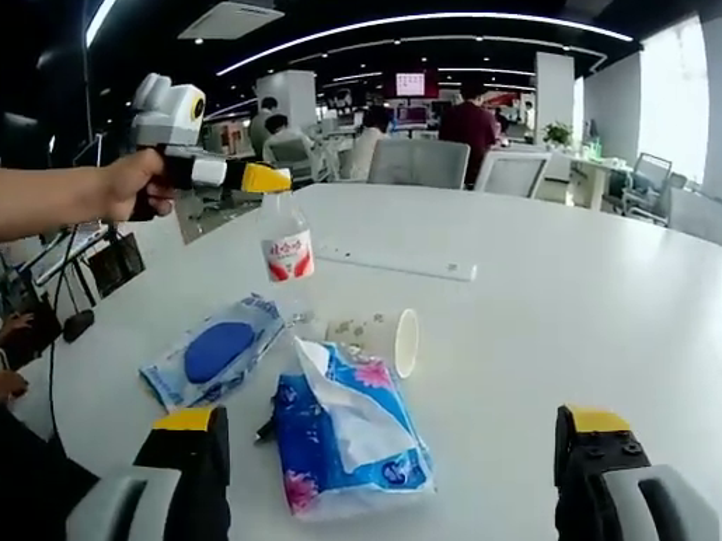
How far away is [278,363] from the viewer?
339mm

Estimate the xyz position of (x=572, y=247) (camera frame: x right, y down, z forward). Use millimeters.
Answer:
(471, -56, 544)

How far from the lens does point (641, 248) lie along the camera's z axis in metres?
0.511

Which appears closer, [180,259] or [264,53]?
[180,259]

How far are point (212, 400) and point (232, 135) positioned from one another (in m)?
5.355

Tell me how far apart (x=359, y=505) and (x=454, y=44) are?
614.1cm

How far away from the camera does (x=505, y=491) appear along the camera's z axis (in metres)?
0.173

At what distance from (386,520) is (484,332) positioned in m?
0.258

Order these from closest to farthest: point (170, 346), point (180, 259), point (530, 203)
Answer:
point (170, 346), point (180, 259), point (530, 203)

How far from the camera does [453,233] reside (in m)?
0.641

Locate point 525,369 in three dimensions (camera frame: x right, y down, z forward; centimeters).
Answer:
(18.4, 11.2, 28.6)

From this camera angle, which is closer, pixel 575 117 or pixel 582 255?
pixel 582 255

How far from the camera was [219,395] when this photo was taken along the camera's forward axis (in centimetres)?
29.3

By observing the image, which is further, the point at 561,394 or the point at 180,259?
the point at 180,259

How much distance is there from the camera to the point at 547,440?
204 millimetres

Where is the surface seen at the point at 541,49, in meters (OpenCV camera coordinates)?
(3.097, -4.029, 3.461)

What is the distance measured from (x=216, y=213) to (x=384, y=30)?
401.0cm

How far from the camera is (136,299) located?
20.22 inches

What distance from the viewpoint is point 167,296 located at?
20.04 inches

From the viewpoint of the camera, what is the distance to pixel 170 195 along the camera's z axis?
0.266m

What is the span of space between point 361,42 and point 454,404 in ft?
19.132

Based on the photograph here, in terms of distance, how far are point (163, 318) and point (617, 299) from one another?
0.791m

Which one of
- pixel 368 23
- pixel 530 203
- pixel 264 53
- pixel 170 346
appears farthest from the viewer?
pixel 264 53
